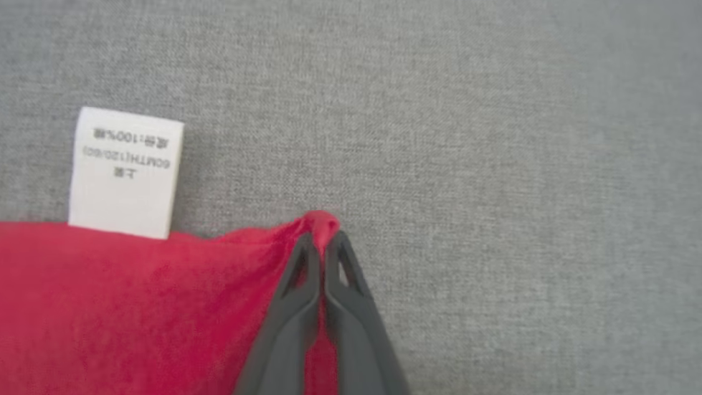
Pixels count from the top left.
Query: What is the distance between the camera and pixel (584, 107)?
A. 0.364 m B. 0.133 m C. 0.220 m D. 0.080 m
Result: B
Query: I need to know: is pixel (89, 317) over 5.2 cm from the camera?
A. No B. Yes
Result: B
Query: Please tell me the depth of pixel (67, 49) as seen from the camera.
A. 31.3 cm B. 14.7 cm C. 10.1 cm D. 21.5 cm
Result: C
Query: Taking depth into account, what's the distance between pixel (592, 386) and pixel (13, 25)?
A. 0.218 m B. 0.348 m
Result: A
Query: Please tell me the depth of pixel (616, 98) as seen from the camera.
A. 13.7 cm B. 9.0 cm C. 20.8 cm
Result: A
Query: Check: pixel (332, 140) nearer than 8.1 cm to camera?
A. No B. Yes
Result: A
